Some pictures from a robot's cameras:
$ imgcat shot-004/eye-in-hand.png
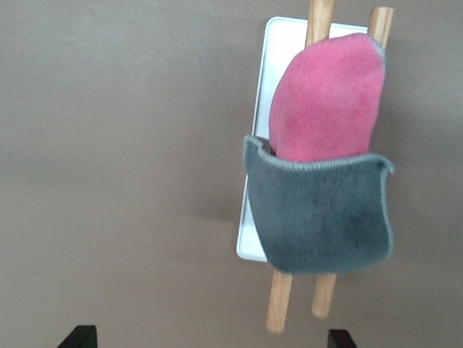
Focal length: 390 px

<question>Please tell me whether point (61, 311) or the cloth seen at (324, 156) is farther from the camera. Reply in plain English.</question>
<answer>My answer is point (61, 311).</answer>
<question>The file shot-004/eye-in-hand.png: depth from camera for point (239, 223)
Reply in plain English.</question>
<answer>Roughly 0.42 m.</answer>
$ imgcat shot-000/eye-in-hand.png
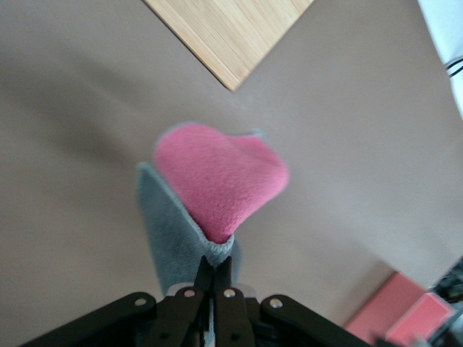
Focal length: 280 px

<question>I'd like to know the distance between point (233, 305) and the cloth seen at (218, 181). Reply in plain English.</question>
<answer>That's roughly 0.06 m.</answer>
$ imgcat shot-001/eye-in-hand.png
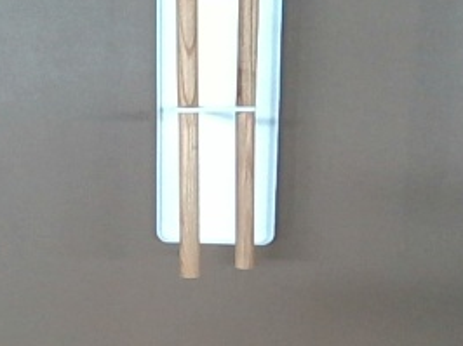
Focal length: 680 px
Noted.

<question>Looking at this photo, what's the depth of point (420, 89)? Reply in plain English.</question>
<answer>I'd say 0.60 m.</answer>
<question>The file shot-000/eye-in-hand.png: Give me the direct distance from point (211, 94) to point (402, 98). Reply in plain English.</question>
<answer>Estimated: 0.41 m.</answer>
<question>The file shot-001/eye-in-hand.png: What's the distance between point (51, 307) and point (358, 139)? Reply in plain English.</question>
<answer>Around 0.32 m, point to point.</answer>
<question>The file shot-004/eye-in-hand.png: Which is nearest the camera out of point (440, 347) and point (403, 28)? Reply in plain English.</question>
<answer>Going with point (403, 28).</answer>
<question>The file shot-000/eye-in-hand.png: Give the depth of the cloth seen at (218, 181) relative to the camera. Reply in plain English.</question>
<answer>Depth: 0.14 m.</answer>
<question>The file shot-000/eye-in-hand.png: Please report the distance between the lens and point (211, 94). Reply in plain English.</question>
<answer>Looks like 0.44 m.</answer>
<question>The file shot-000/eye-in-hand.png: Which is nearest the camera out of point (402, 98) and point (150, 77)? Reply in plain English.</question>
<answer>Should be point (150, 77).</answer>
